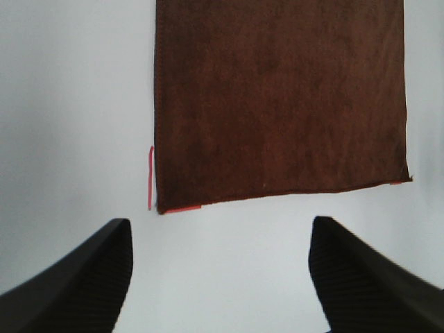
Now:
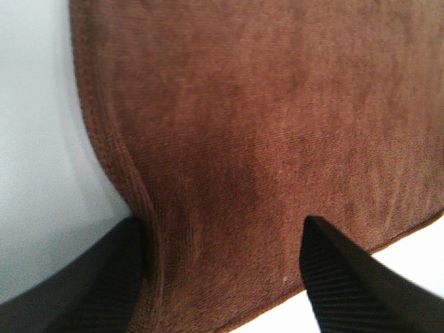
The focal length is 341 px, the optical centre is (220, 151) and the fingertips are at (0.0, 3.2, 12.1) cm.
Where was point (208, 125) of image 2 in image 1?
[220, 78]
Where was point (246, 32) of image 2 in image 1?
[242, 31]
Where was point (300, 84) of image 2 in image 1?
[274, 67]
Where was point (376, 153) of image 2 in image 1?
[328, 123]
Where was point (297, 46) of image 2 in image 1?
[272, 45]
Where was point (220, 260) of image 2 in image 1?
[225, 158]
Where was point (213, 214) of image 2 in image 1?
[220, 129]
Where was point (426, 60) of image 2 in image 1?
[365, 70]
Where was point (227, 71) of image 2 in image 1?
[231, 51]
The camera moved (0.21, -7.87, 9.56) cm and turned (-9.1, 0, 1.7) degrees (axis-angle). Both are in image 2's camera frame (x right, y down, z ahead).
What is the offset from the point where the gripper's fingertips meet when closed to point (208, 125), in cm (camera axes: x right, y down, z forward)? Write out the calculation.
In image 1: (220, 78)
Lens distortion: small
Corrected for the turn = (220, 78) rotated by (9.1, 0, -1.7) degrees = (217, 19)
Shift in y = 19 - 125 = -106 px
Pixels from centre = 19 - 151 = -132 px
Depth = (focal length * move down - pixels from centre * move ahead) / shift = (341 * (-7.87) - (-132) * 9.56) / (-106) = (-2683.67 - (-1261.92)) / (-106) = -1421.75 / (-106) = 13.4 cm
Right of the camera = (x - centre x) * depth / focal length = (208 - 220) * 13.4 / 341 = -0.5 cm
Down from the camera = (y - centre y) * depth / focal length = (125 - 151) * 13.4 / 341 = -1.0 cm
Offset = (right, down, depth) - fingertips = (-0.5, -1.0, 13.4) - (0.0, 3.2, 12.1) = (-0.5, -4.2, 1.3) cm
Is that point where the fingertips would close? no
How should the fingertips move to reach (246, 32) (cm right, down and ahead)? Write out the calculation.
In image 1: (242, 31)
Lens distortion: small
Corrected for the turn = (242, 31) rotated by (9.1, 0, -1.7) degrees = (239, -35)
Shift in y = -35 - 32 = -67 px
Pixels from centre = -35 - 151 = -186 px
Depth = (focal length * move down - pixels from centre * move ahead) / shift = (341 * (-7.87) - (-186) * 9.56) / (-67) = (-2683.67 - (-1778.16)) / (-67) = -905.51 / (-67) = 13.5 cm
Right of the camera = (x - centre x) * depth / focal length = (246 - 220) * 13.5 / 341 = 1.0 cm
Down from the camera = (y - centre y) * depth / focal length = (32 - 151) * 13.5 / 341 = -4.7 cm
Offset = (right, down, depth) - fingertips = (1.0, -4.7, 13.5) - (0.0, 3.2, 12.1) = (1.0, -7.9, 1.4) cm
Is that point where the fingertips would close? no
